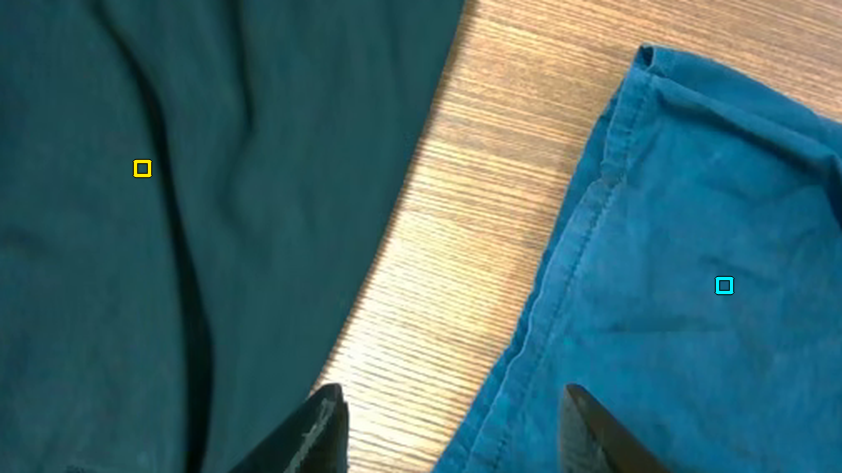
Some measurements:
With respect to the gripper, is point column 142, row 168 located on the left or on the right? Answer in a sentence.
In this image, point column 142, row 168 sits on the gripper's left.
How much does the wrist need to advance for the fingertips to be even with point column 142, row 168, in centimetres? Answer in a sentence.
Counting only the direction the gripper points, point column 142, row 168 is ahead of the jaw tips by 13.2 cm.
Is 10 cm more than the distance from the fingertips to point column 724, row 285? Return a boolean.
false
